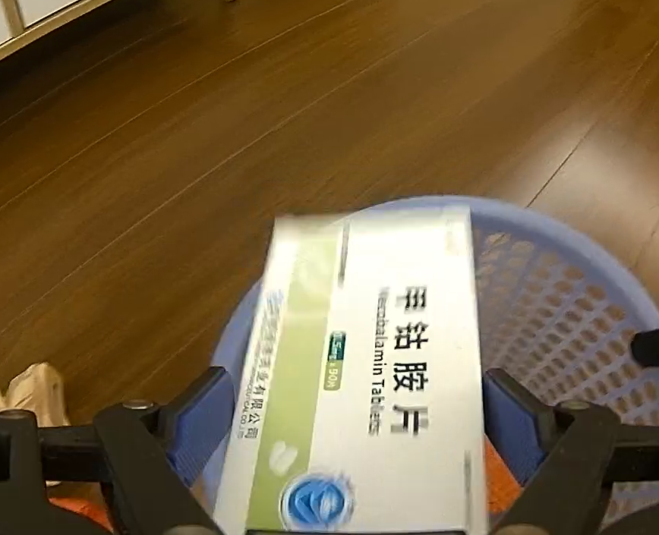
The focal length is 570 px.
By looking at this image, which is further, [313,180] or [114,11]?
[114,11]

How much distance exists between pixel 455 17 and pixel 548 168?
0.332m

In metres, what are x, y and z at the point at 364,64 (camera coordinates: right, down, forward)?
(0.044, -0.267, 0.721)

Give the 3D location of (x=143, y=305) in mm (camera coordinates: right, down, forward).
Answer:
(-171, 35, 506)

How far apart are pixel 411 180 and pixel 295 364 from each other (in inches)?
19.25

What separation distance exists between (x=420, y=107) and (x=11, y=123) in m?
0.526

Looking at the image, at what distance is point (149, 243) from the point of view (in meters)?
0.543

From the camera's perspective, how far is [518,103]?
69.4cm

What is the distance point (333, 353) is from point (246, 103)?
22.71 inches

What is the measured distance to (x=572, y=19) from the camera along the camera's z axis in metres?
0.839

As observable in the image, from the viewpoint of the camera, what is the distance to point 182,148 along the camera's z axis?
620 mm

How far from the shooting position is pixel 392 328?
14.2 centimetres

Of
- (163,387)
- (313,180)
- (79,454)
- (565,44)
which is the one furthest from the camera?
(565,44)

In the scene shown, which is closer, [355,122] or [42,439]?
[42,439]

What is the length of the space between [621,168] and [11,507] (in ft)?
2.362

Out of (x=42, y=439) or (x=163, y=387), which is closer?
(x=42, y=439)

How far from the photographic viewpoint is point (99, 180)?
1.931 feet

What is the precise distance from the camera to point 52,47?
73.7 cm

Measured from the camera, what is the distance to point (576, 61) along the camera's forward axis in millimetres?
766

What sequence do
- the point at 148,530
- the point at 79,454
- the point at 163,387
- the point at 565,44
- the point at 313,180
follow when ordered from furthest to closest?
the point at 565,44
the point at 313,180
the point at 163,387
the point at 79,454
the point at 148,530

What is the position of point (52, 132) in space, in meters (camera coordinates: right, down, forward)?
(-0.345, -0.164, 0.633)

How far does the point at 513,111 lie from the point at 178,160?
414 millimetres

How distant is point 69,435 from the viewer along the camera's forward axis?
9.0 centimetres
